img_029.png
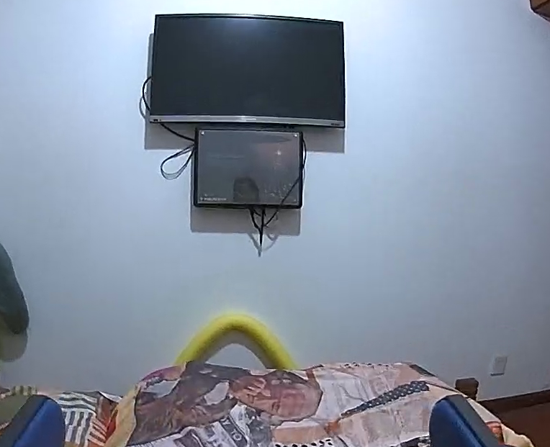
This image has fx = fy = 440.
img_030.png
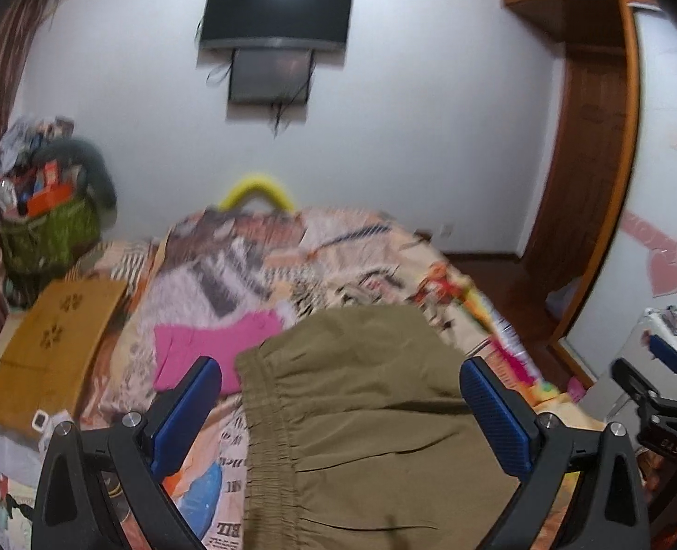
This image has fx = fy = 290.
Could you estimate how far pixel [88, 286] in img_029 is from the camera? 1.62 meters from the camera.
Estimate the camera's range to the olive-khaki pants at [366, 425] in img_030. The depth is 0.31 meters.
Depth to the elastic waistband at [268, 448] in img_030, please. Approximately 0.27 meters.
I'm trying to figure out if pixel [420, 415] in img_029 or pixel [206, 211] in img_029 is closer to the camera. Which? Going with pixel [420, 415] in img_029.
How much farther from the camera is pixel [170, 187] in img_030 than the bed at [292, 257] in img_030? 0.59 meters farther.
